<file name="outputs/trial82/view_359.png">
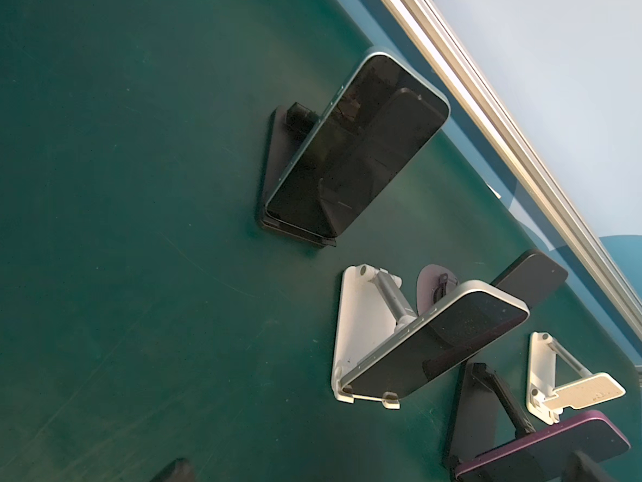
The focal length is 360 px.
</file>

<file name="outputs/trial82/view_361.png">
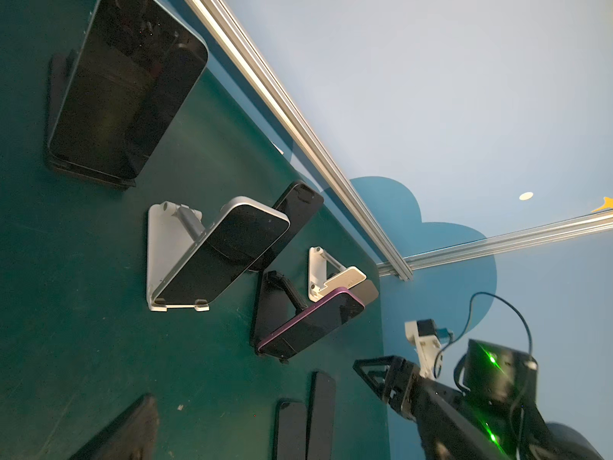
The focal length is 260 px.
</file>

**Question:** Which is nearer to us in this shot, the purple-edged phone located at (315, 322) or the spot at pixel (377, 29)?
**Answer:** The purple-edged phone located at (315, 322).

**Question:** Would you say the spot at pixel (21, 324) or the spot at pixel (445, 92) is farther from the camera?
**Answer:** The spot at pixel (445, 92).

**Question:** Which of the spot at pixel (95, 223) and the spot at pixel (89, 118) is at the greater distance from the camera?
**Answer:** The spot at pixel (95, 223).

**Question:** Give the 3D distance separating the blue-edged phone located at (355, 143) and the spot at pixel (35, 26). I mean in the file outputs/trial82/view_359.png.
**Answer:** 8.5 inches.

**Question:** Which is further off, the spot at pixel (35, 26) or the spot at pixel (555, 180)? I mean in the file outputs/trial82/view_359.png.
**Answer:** The spot at pixel (555, 180).

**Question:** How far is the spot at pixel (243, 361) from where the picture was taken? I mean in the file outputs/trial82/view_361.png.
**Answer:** 13.0 inches.

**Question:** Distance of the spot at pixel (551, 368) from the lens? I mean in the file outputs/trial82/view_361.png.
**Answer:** 23.3 inches.

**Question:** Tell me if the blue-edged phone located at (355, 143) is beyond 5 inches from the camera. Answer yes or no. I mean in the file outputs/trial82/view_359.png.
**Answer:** Yes.

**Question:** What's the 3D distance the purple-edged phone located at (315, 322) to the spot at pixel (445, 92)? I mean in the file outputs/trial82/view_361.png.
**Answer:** 16.3 inches.

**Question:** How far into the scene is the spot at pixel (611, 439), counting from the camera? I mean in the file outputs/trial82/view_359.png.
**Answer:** 10.1 inches.

